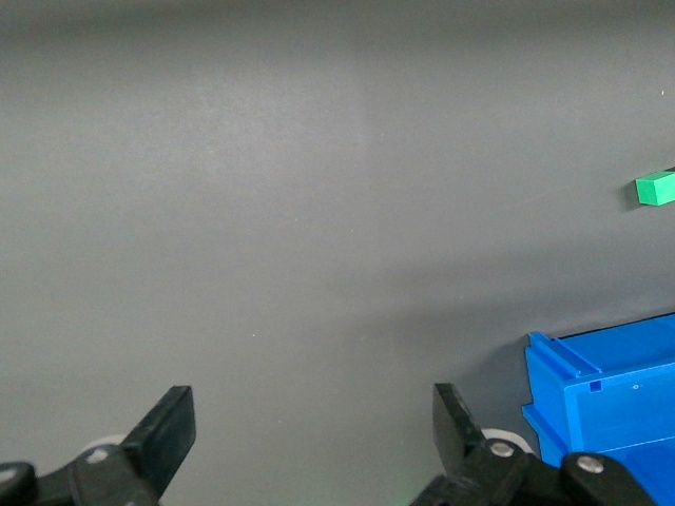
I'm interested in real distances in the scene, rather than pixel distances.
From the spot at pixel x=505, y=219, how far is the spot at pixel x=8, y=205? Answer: Straight-line distance, the spot at pixel x=505, y=219 to the spot at pixel x=8, y=205: 69.5 cm.
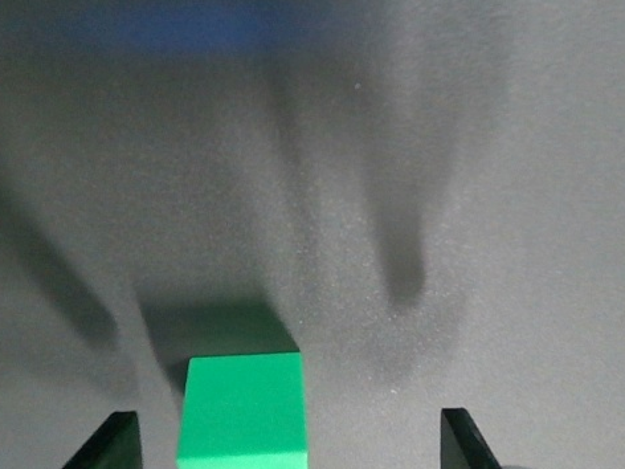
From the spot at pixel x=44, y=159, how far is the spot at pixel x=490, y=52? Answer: Straight-line distance, the spot at pixel x=44, y=159 to the spot at pixel x=490, y=52: 9.8 cm.
